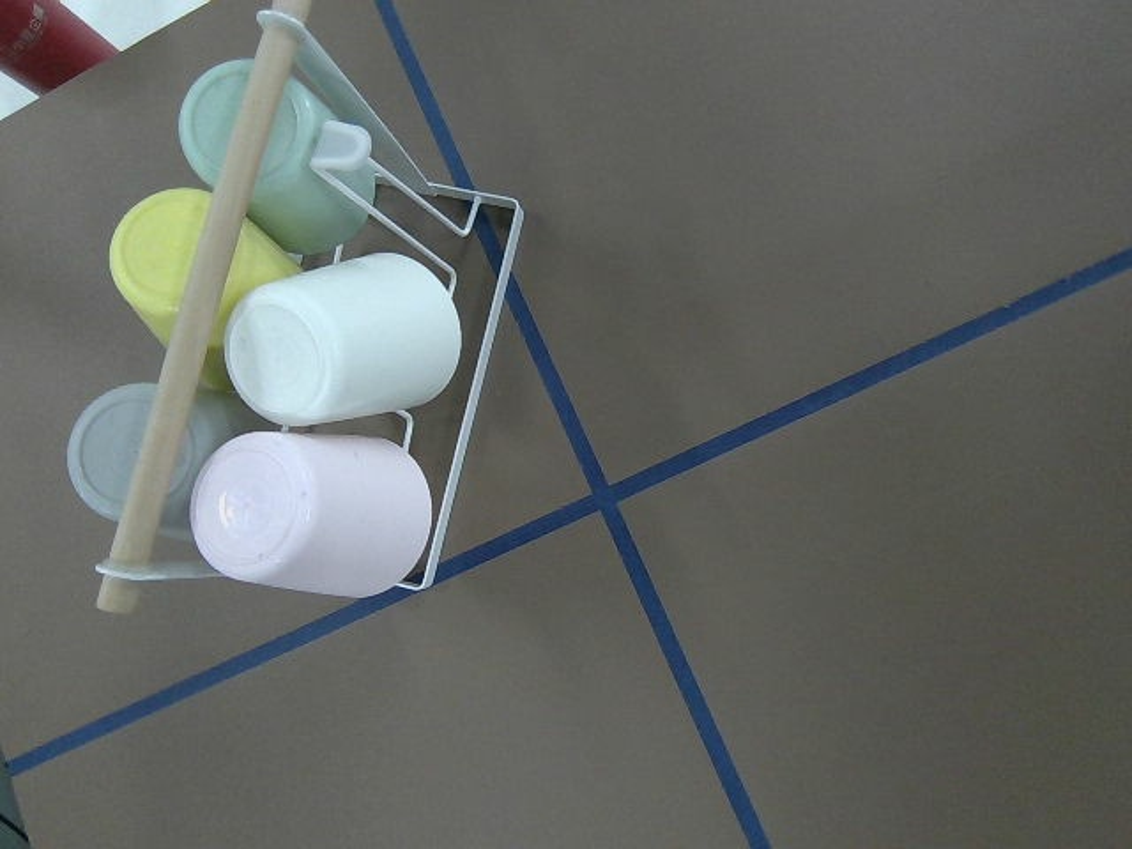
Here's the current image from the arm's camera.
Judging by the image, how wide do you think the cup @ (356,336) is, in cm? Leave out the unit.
6.3
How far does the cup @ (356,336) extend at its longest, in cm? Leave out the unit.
10.1
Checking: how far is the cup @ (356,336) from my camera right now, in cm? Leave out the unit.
32.7
